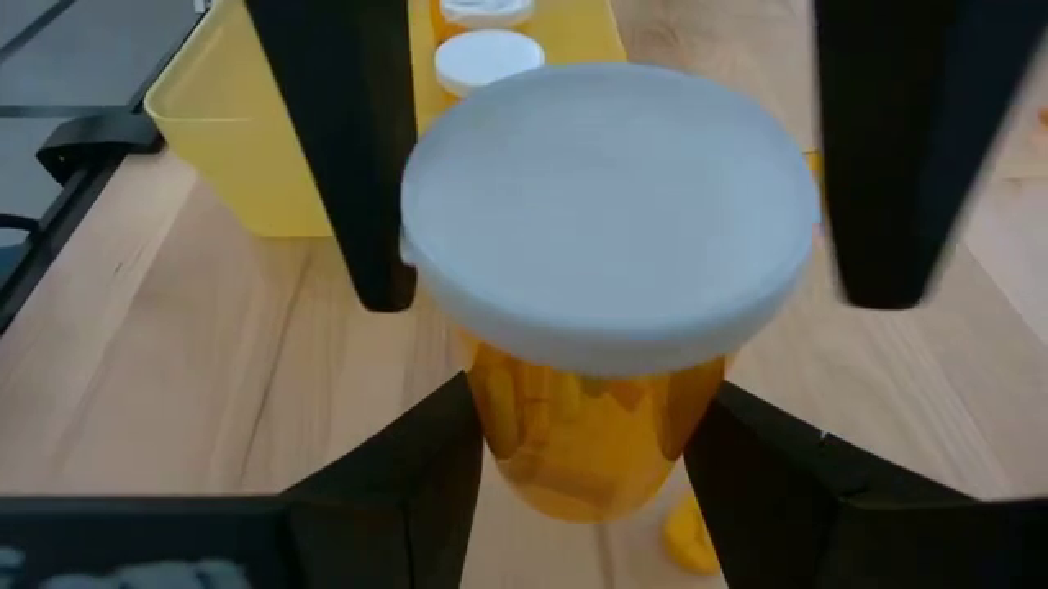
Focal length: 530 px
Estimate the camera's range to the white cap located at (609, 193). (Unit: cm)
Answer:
Depth: 5.7 cm.
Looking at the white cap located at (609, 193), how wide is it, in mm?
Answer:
Close to 42 mm.
